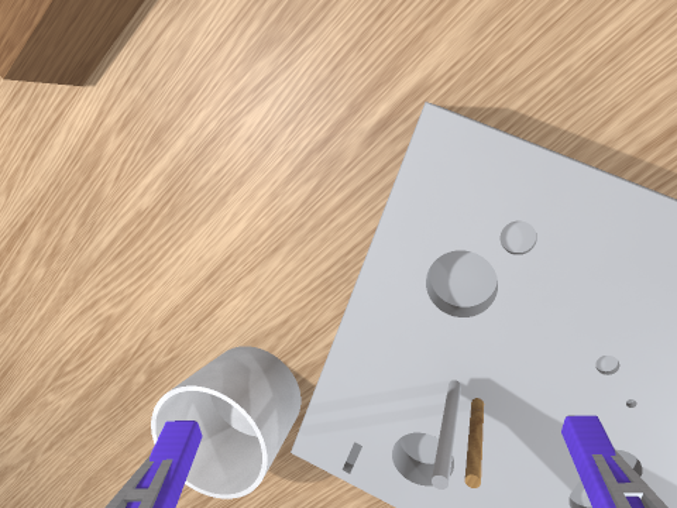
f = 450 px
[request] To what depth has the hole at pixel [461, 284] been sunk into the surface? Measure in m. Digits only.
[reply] 0.013
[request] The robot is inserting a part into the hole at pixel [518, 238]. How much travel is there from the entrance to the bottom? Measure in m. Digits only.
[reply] 0.003
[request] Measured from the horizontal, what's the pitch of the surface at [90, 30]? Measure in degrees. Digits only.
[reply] 90
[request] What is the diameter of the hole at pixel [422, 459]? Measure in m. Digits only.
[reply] 0.034
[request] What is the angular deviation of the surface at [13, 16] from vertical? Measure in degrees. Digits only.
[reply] 90
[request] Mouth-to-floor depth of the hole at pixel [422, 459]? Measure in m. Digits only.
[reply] 0.017
